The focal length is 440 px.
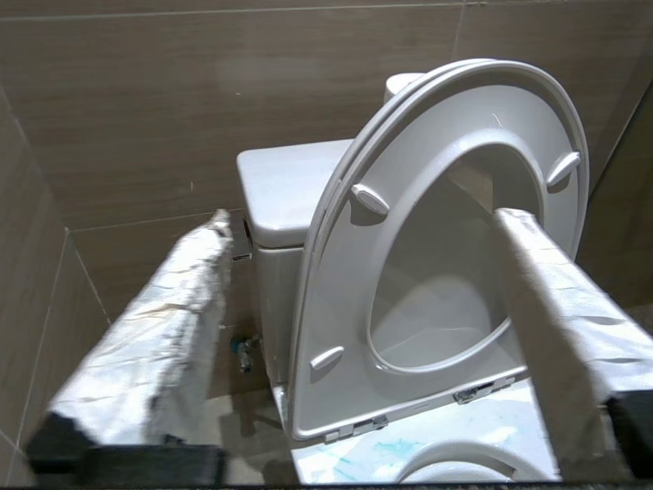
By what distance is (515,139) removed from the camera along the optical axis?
428 mm

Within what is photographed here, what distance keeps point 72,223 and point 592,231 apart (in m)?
1.073

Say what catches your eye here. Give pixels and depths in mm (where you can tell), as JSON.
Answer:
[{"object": "lid", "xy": [441, 299], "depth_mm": 567}, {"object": "ring", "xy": [332, 285]}, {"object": "tank", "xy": [284, 184], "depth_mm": 524}]

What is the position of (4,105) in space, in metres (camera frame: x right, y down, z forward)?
(-0.391, -0.169, 0.529)

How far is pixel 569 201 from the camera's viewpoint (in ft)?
1.669

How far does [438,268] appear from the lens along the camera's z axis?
0.534m

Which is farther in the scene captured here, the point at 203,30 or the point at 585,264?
the point at 585,264

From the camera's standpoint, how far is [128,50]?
1.785 feet

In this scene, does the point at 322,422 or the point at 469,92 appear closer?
the point at 469,92

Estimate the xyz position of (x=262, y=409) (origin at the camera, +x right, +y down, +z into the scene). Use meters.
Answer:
(-0.162, 0.419, 1.121)

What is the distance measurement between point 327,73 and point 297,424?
48.6 cm

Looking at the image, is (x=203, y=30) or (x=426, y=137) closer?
(x=426, y=137)

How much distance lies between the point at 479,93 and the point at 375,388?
0.382 m

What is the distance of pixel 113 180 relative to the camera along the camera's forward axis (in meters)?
0.656

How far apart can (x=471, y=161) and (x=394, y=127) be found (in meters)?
0.091

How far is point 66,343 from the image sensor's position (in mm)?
621

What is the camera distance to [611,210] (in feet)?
3.289

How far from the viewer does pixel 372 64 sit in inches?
25.30
